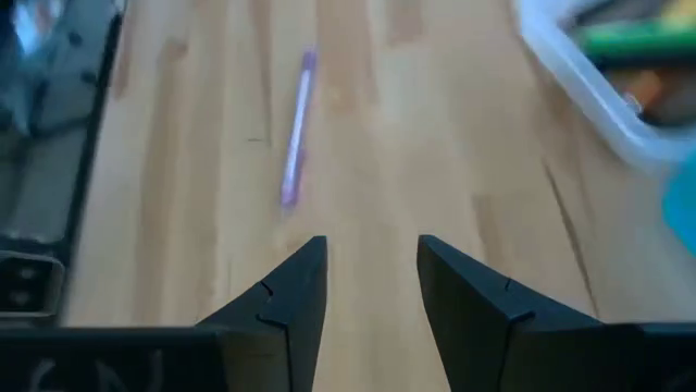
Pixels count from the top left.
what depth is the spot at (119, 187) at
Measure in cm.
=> Approximately 29.6 cm.
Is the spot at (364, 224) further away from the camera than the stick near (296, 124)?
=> No.
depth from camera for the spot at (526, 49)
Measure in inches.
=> Approximately 8.8 in.
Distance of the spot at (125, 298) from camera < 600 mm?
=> Yes.
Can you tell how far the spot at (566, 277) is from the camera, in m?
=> Approximately 0.174 m.
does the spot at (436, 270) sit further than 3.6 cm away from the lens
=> Yes.
